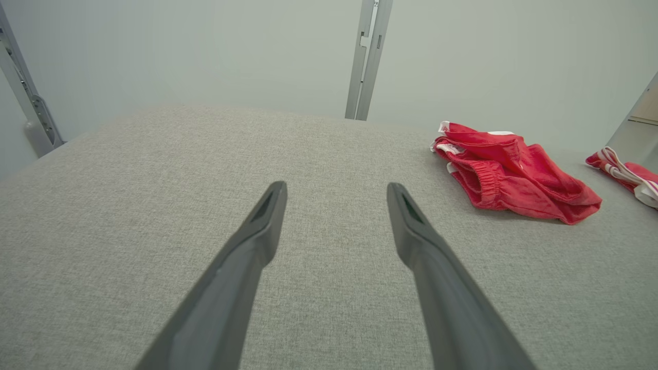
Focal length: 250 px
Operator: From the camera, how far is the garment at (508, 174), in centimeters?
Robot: Close to 28.1 centimeters.
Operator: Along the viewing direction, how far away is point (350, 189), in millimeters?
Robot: 290 millimeters.
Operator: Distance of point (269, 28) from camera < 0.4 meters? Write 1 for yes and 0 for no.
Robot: 0
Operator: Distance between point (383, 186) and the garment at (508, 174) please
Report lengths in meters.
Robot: Around 0.142 meters.
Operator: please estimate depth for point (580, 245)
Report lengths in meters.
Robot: Its depth is about 0.261 meters.
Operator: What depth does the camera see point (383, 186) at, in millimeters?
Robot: Close to 301 millimeters.
